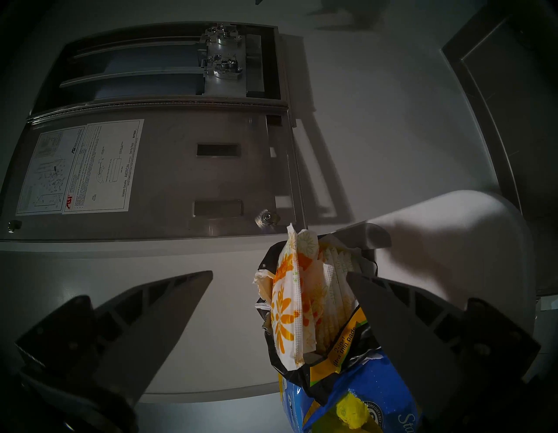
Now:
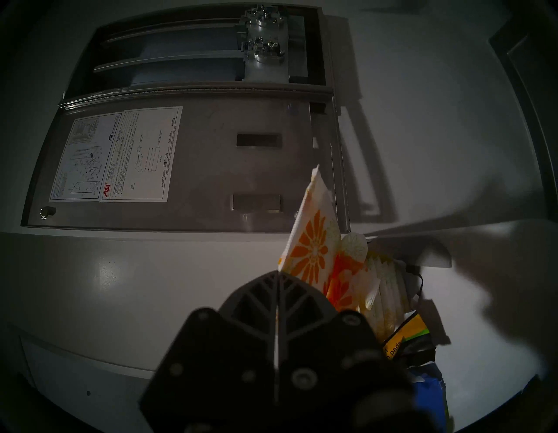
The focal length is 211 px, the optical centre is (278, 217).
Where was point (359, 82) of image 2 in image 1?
[313, 96]
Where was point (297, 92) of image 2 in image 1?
[254, 106]
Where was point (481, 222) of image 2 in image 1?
hidden
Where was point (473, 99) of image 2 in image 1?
[421, 107]
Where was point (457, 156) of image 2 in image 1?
[405, 160]
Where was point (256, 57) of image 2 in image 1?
[216, 73]
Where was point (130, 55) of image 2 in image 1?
[94, 71]
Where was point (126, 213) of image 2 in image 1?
[87, 224]
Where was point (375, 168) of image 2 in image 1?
[329, 174]
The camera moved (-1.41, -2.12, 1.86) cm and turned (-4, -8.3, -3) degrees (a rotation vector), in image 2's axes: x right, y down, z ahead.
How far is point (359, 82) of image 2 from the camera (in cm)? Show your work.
In image 1: (313, 96)
Lens distortion: too large to triangulate
Estimated depth ≈ 49.2 cm
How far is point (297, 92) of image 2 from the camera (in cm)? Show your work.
In image 1: (254, 106)
Lens distortion: small
With the camera's turn undone = (254, 106) rotated by (4, 8.3, 3) degrees = (291, 87)
Disparity in x = 291 - 297 = -6 px, too small to triangulate
Estimated depth ≈ 42.8 cm
